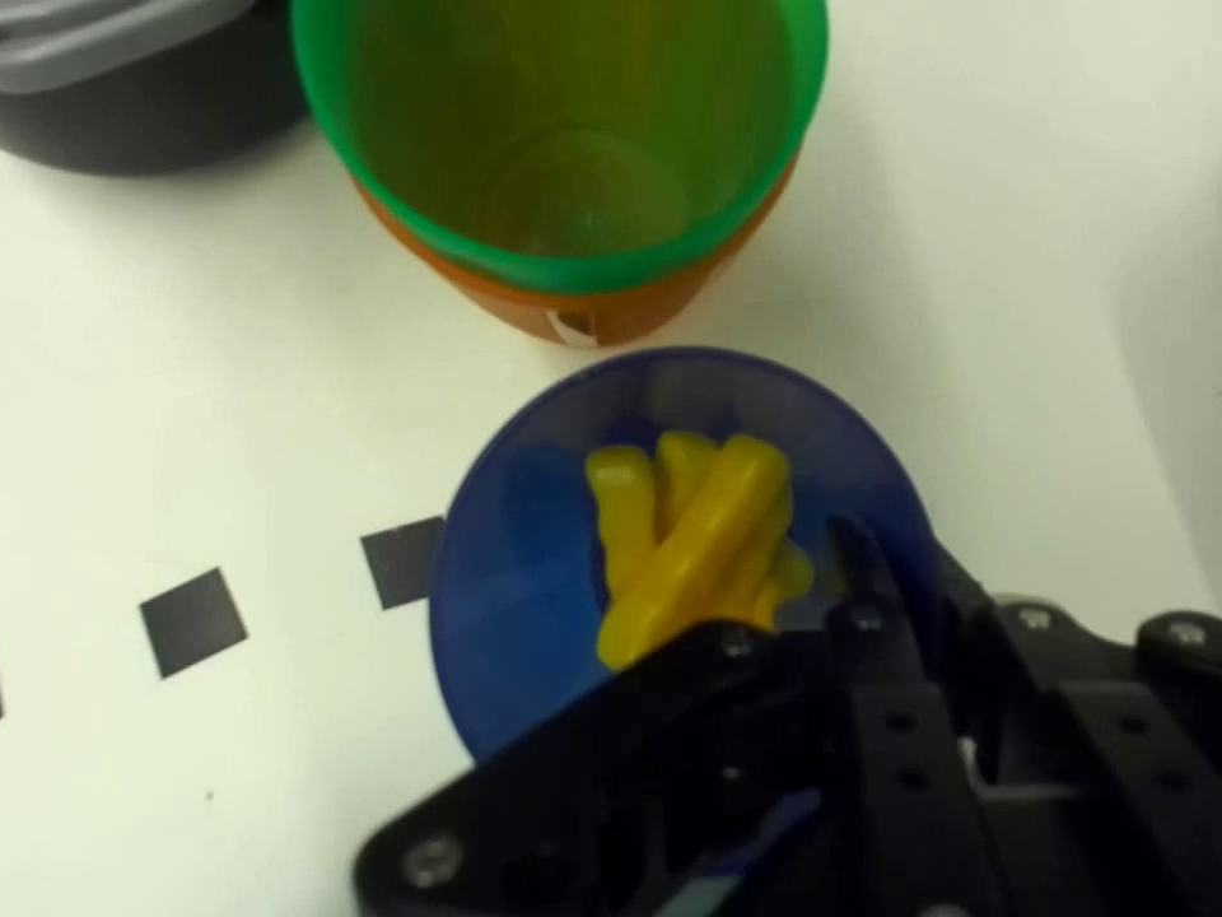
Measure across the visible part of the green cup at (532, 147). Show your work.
Actual size ≈ 6.6 cm
Edge pixels: (336, 147), (797, 147)
Size in pixels = 797 − 336 = 461 px
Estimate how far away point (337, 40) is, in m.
0.14
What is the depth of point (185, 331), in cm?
21.9
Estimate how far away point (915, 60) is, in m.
0.24
